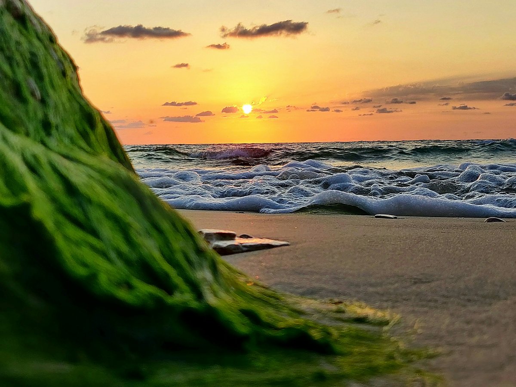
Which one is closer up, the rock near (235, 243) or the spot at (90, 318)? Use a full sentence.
Comparing the rock near (235, 243) and the spot at (90, 318), the smaller distance from the camera belongs to the spot at (90, 318).
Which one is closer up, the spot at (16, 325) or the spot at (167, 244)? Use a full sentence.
Comparing the spot at (16, 325) and the spot at (167, 244), the smaller distance from the camera belongs to the spot at (16, 325).
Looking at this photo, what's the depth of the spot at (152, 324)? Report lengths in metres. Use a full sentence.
The distance between the lens and the spot at (152, 324) is 1.49 m.
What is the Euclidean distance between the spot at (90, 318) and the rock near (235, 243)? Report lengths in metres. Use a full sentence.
Measured in 3D, the distance from the spot at (90, 318) to the rock near (235, 243) is 1.11 m.
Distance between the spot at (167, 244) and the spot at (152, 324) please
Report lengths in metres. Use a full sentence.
Taking depth into account, the spot at (167, 244) and the spot at (152, 324) are 0.26 m apart.
